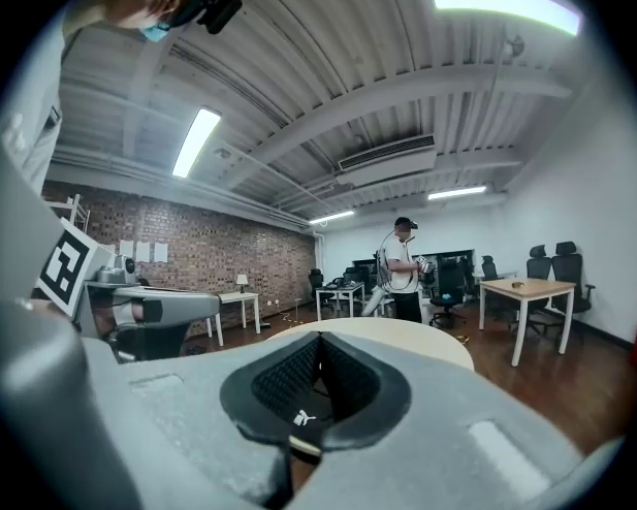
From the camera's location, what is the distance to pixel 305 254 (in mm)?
5193

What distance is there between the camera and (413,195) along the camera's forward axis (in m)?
3.706

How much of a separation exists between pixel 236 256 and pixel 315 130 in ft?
9.160

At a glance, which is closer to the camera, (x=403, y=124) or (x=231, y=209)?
(x=403, y=124)

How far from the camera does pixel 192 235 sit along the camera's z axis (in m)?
2.368

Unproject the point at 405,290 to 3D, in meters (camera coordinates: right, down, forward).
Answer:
(0.903, 0.375, 1.466)

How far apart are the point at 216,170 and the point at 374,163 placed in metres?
2.785

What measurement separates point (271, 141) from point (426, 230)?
4.255 metres

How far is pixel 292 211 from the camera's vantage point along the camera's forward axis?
3872mm

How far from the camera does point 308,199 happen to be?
11.442 feet

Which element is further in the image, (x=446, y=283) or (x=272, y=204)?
(x=272, y=204)

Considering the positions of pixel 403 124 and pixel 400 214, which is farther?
pixel 400 214

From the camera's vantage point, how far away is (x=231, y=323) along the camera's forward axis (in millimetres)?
2825

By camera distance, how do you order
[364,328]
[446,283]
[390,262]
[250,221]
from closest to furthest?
[364,328] < [390,262] < [446,283] < [250,221]

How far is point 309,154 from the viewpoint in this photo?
228.3 cm

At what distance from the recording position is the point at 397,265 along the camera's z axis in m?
1.427

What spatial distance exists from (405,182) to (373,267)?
2632 mm

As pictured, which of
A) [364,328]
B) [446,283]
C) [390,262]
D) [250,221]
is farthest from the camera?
[250,221]

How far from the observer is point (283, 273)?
14.010 ft

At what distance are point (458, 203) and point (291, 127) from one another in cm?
406.0

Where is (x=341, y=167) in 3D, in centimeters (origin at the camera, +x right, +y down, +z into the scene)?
(35.2, -137.2, 222.1)

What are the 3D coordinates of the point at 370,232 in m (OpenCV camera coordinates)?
(1.588, -0.684, 4.586)

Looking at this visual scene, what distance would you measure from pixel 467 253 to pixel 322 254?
176.73 inches
